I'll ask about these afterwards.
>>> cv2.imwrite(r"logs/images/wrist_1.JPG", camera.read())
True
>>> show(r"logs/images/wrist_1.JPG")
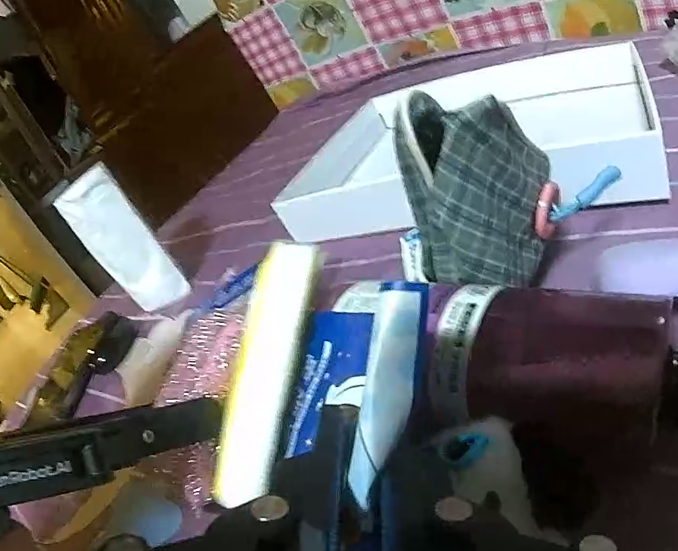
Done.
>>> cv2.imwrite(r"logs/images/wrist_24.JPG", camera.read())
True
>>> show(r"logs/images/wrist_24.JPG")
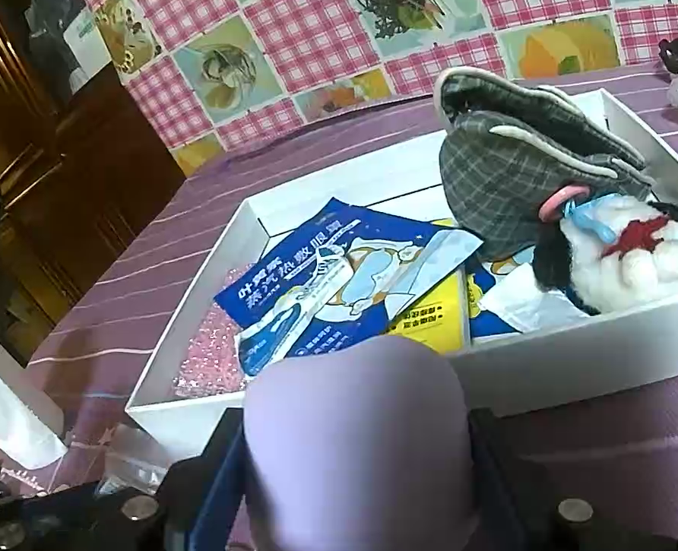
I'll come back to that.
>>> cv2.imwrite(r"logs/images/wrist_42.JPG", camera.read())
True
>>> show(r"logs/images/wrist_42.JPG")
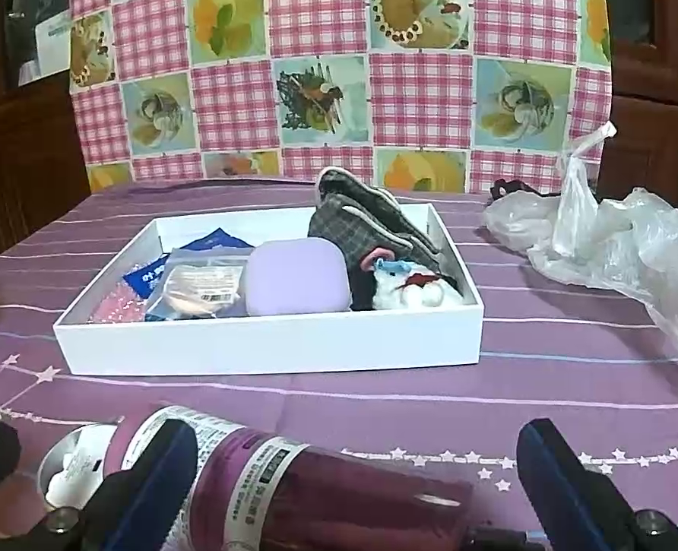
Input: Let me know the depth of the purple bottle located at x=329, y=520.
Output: 12.2 cm.
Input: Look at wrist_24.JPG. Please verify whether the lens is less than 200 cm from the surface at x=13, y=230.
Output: Yep.
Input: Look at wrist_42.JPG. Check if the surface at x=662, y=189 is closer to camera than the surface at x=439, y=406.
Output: Nope.
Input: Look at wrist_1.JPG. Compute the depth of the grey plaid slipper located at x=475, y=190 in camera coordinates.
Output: 15.8 cm.
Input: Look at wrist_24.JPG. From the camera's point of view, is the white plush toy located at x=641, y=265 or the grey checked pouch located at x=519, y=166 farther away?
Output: The grey checked pouch.
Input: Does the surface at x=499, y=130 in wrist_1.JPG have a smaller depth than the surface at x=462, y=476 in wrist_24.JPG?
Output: Nope.
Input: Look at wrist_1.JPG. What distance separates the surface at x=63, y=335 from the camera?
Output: 258.1 cm.
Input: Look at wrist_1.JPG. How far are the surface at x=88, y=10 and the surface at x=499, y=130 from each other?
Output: 108.9 cm.
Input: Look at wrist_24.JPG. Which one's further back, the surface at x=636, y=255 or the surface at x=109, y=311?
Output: The surface at x=109, y=311.
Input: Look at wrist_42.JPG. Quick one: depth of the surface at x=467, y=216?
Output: 50.0 cm.
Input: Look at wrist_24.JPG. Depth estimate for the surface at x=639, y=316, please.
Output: 11.6 cm.
